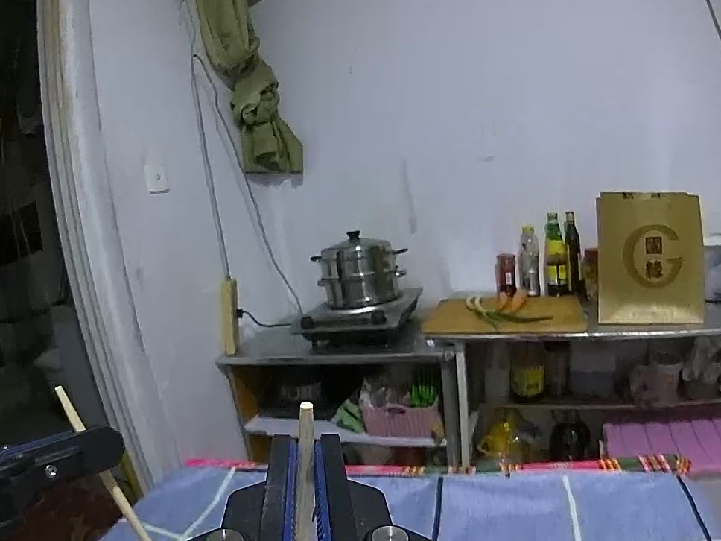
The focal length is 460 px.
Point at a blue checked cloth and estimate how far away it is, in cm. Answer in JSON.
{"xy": [623, 538], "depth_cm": 36.8}
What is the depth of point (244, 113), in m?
1.516
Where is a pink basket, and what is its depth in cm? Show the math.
Location: (396, 420)
Edge pixels: (363, 418), (441, 422)
Size in the image = √((441 − 363)² + (422 − 418)²) = 78 px
Actual size ≈ 22.7 cm
Distance from the camera = focal length × actual size ÷ size in the image = 460 × 22.7 ÷ 78 = 133.9 cm
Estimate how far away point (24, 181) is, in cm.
248.7
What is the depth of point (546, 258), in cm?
130.9
